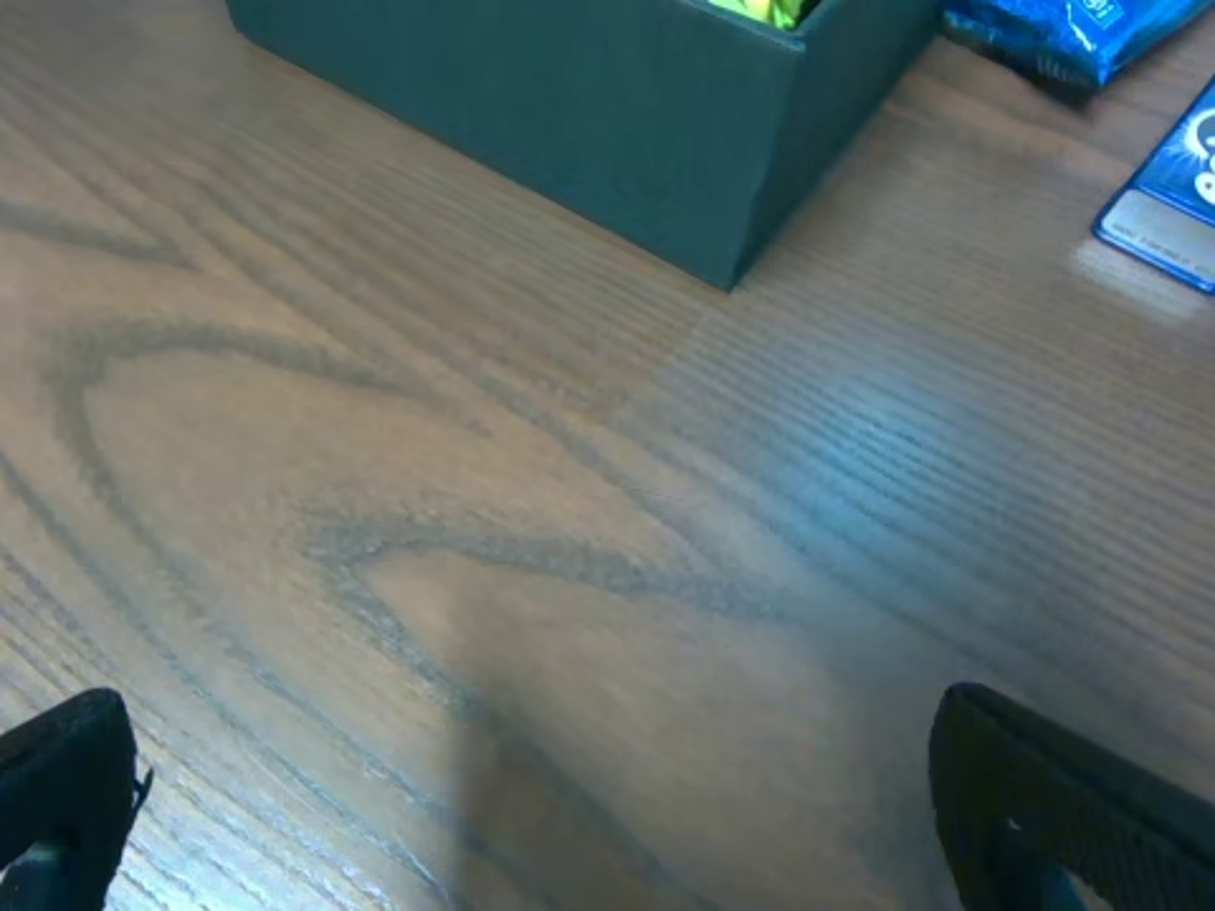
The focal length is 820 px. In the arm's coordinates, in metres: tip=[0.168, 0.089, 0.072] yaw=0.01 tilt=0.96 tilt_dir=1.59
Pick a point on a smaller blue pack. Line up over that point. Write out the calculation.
Smaller blue pack: at (1198, 213)
Going straight down, the gripper lands at: (523, 832)
Gap right in the picture ≈ 0.184 m
Gap up in the picture ≈ 0.153 m
Picture right, in the arm's axes = (cos(yaw), sin(yaw)) = (cos(0.01), sin(0.01)) = (1.000, 0.010)
Picture up, in the arm's axes = (-sin(yaw), cos(yaw)) = (-0.010, 1.000)
Move = gap right × picture right + gap up × picture up = 0.184 × (1.000, 0.010) + 0.153 × (-0.010, 1.000) = (0.182, 0.155) m
New position = tip + move = (0.168, 0.089) + (0.182, 0.155) = (0.350, 0.244) m
Distance to move = √(0.182² + 0.155²) = 0.239 m
Lined up before moving (within 0.02 m)? 0.239 ≥ 0.02, so no
